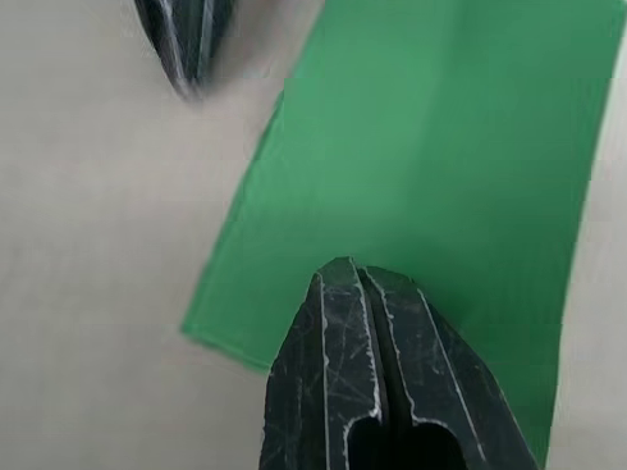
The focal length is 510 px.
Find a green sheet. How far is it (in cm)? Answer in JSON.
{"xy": [429, 144], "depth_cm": 11.2}
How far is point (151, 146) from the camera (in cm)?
10.9
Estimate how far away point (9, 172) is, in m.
0.105
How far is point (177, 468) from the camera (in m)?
0.083
